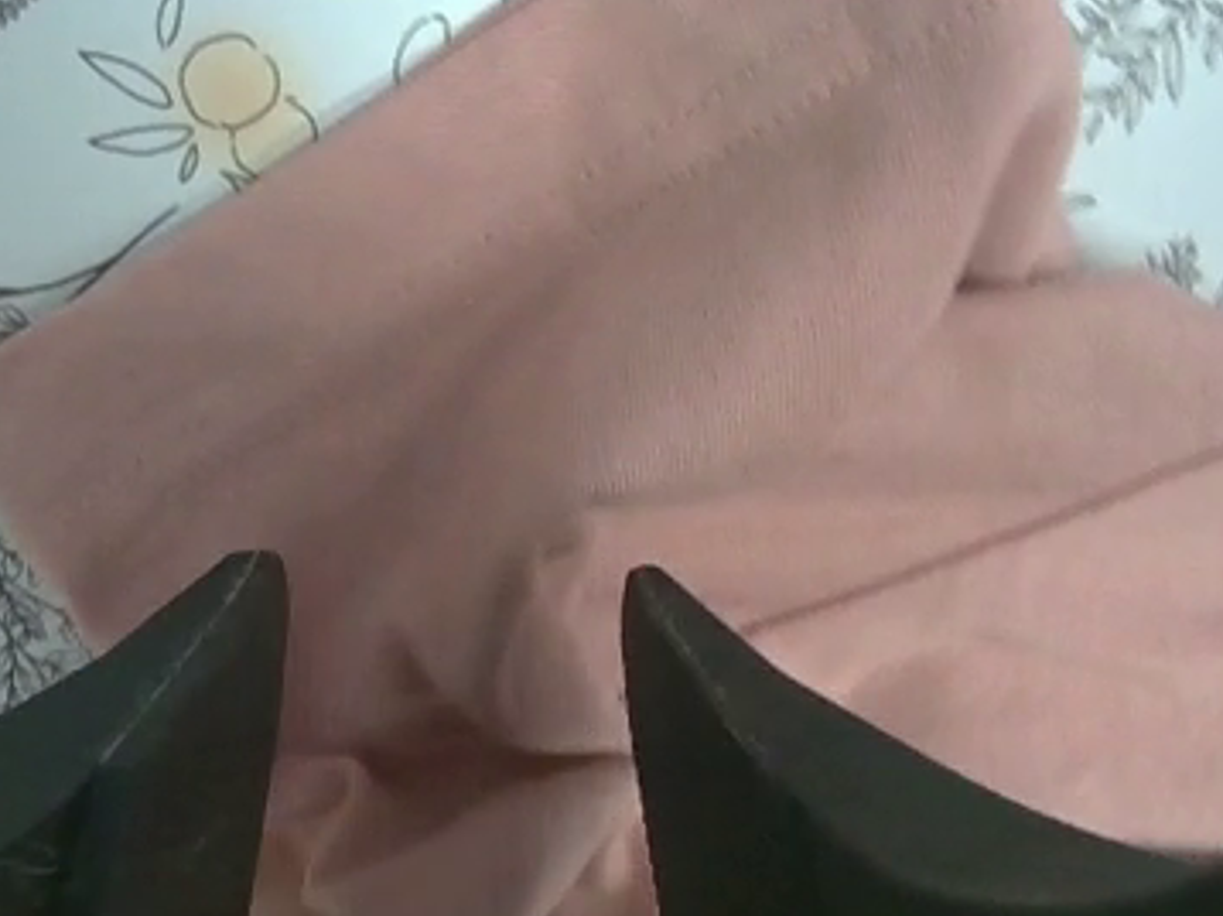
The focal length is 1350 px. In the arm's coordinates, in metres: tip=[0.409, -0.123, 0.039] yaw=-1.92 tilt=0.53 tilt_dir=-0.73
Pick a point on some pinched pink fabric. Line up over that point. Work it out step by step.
Pinched pink fabric: pixel (691, 278)
Spot straight below the gripper: (417, 528)
Error right in the picture ≈ 0.032 m
Error up in the picture ≈ 0.030 m
Picture right, in the arm's axes = (cos(yaw), sin(yaw)) = (cos(-1.92), sin(-1.92)) = (-0.342, -0.940)
Picture up, in the arm's axes = (-sin(yaw), cos(yaw)) = (0.940, -0.342)
Move = error right × picture right + error up × picture up = 0.032 × (-0.342, -0.940) + 0.030 × (0.940, -0.342) = (0.017, -0.040) m
New position = tip + move = (0.409, -0.123) + (0.017, -0.040) = (0.426, -0.163) m
Distance to move = √(0.017² + (-0.040)²) = 0.043 m
Lined up before the move (within 0.02 m)? 0.043 ≥ 0.02, so no
